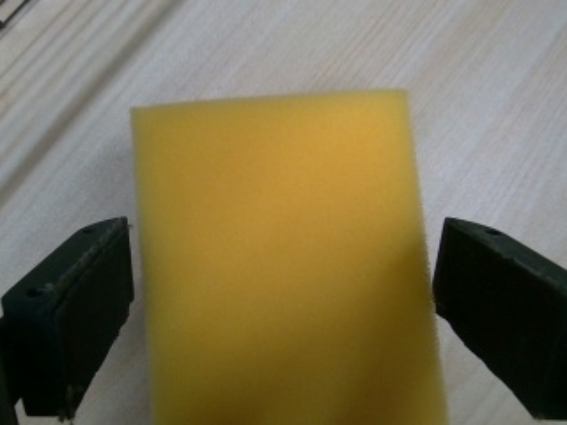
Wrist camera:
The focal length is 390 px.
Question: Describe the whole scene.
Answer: A yellow rectangular sponge lies on a pale, wood-grained surface. Two dark gripper fingers reach in from the left and right, one on each side of it. Some darker lines run across the upper left corner.

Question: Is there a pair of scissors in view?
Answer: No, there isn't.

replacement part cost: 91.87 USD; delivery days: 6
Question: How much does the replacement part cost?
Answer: 91.87 USD

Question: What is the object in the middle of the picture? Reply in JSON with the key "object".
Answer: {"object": "sponge"}

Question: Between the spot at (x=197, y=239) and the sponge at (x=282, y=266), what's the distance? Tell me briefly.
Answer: 21 mm

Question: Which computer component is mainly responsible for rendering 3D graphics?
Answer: The GPU (graphics card).

